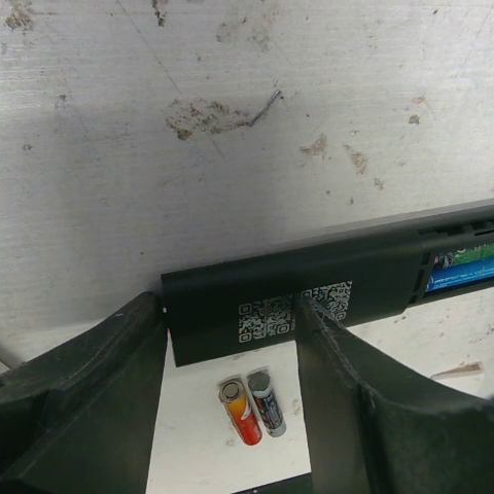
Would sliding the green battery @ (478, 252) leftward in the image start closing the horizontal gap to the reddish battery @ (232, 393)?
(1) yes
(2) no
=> 1
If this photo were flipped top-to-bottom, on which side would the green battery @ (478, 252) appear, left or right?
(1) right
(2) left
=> 1
